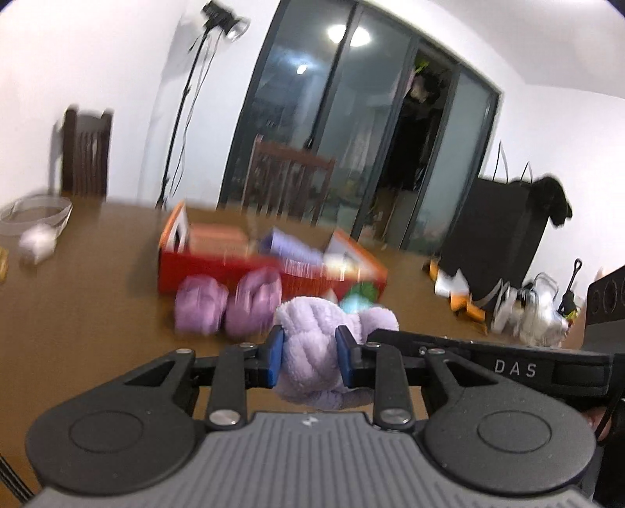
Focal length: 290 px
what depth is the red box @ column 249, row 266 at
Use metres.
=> About 0.36 m
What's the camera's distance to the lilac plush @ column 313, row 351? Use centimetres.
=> About 14 cm
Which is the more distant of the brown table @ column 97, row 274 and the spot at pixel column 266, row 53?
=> The spot at pixel column 266, row 53
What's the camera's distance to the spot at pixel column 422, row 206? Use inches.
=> About 102 in
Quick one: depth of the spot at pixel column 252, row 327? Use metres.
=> About 0.31 m
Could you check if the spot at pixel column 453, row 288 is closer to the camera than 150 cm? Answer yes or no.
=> Yes
